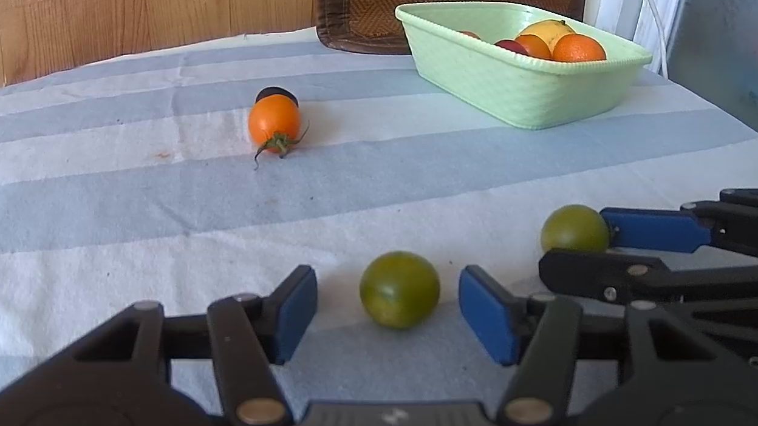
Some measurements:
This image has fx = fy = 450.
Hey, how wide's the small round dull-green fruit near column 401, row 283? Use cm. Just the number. 2.7
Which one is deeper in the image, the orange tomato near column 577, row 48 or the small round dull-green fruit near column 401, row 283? orange tomato
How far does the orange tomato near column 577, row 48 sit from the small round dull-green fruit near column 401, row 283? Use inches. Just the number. 8.6
